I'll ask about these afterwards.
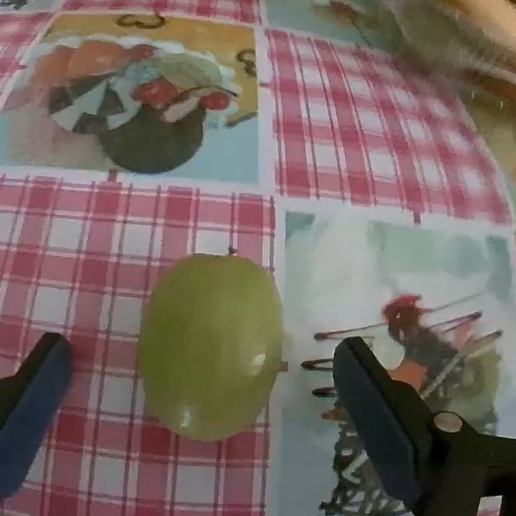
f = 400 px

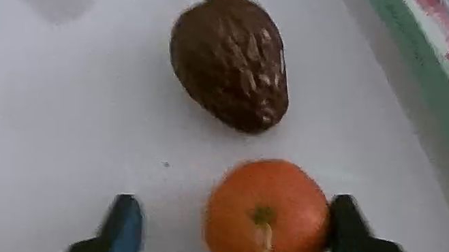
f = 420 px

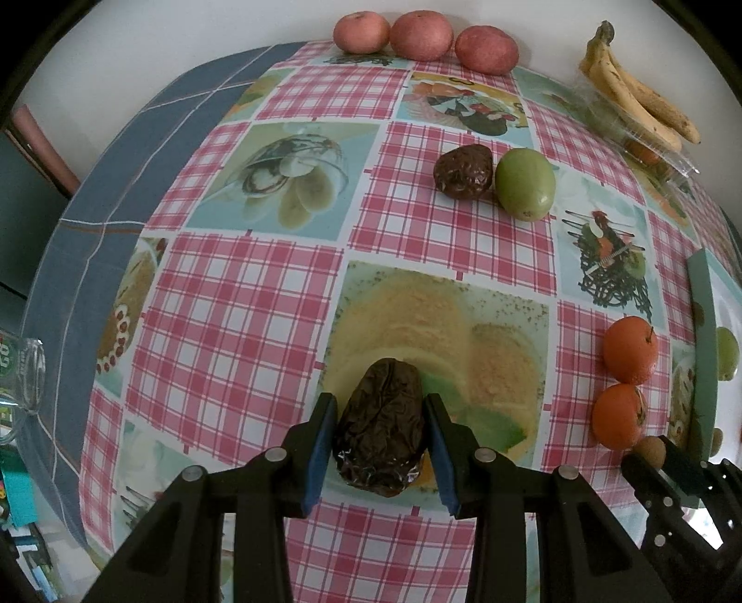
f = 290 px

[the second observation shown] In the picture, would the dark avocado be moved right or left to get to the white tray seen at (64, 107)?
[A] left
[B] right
A

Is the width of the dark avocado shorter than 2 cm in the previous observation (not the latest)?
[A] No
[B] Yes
A

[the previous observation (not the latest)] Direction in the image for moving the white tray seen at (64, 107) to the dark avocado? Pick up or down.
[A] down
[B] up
B

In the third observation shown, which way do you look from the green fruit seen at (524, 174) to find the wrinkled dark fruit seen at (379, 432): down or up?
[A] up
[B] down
B

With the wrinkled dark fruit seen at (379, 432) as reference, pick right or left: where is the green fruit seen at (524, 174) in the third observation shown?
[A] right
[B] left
A

